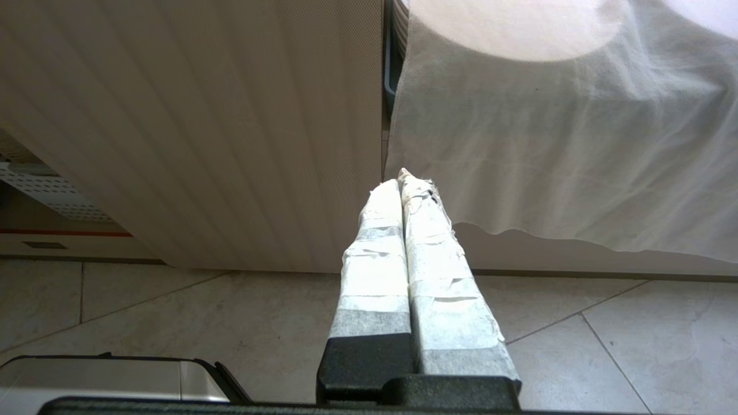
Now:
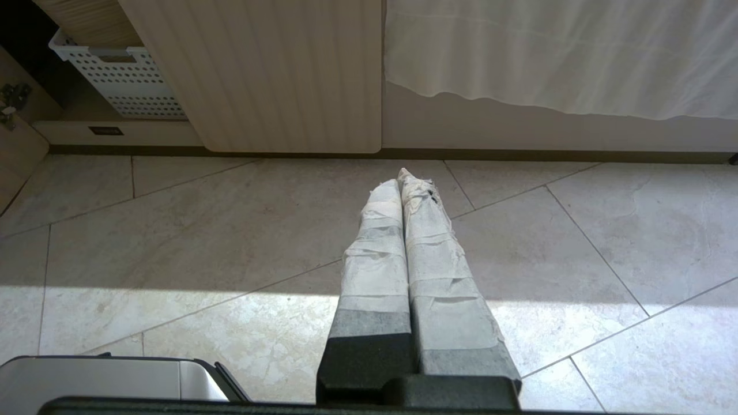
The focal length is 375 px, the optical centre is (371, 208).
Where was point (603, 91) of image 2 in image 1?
[669, 231]
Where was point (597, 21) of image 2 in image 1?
[676, 168]
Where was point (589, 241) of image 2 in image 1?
[640, 398]
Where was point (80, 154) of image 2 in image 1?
[21, 259]
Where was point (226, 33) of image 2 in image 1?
[173, 174]
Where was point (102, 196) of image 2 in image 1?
[43, 319]
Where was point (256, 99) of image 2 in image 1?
[222, 230]
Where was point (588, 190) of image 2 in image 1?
[634, 320]
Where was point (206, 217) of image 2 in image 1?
[167, 353]
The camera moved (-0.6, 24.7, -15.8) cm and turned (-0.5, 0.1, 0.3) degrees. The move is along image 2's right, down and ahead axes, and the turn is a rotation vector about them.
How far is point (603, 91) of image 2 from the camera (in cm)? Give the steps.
Match in image 1: (669, 231)
Lens distortion: small
Without the rotation = (669, 231) rotated by (0.5, -0.1, -0.3) degrees = (668, 226)
Disparity in y = 226 - 91 = 135 px
Pixels from centre = 226 - 208 = 18 px
Depth = (focal length × move down - pixels from centre × move ahead) / disparity = (375 × 24.7 - 18 × (-15.8)) / 135 = (9262.5 - (-284.4)) / 135 = 9546.9 / 135 = 70.7 cm
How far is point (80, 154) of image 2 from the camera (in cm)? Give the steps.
Match in image 1: (21, 259)
Lens distortion: small
Without the rotation = (21, 259) rotated by (0.5, -0.1, -0.3) degrees = (20, 258)
Disparity in y = 258 - 154 = 104 px
Pixels from centre = 258 - 208 = 50 px
Depth = (focal length × move down - pixels from centre × move ahead) / disparity = (375 × 24.7 - 50 × (-15.8)) / 104 = (9262.5 - (-790)) / 104 = 10052.5 / 104 = 96.7 cm
